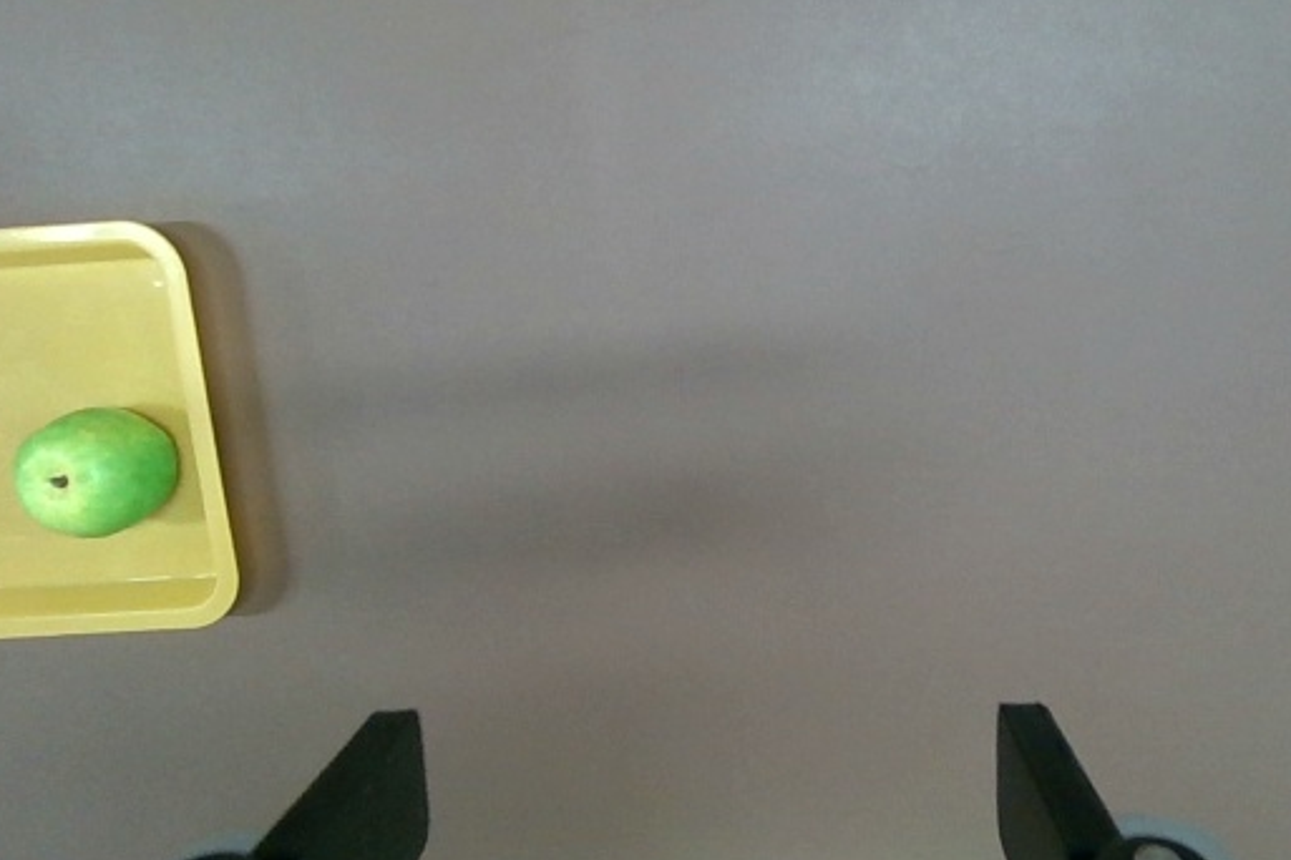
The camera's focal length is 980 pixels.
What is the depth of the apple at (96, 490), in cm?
59.7
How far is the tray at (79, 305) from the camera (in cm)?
64.5
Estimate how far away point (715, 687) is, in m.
0.66
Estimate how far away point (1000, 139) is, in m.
0.58
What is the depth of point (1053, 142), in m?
0.58
